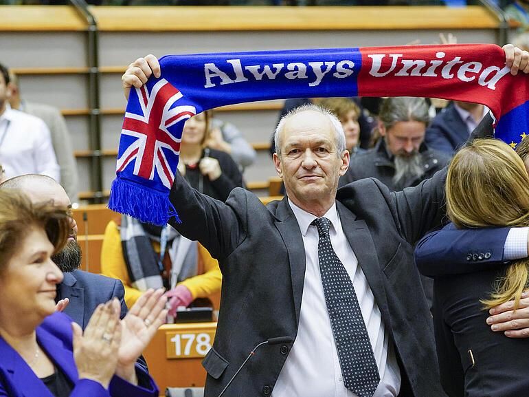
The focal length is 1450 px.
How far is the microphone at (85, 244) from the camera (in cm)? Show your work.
Opposite edges: (85, 211), (86, 270)
True size across the view ~ 32.2 cm
Apparent size = sqrt((86 - 85)**2 + (270 - 211)**2) = 59 px
Depth = focal length * true size / apparent size = 1450 * 32.2 / 59 = 791.4 cm
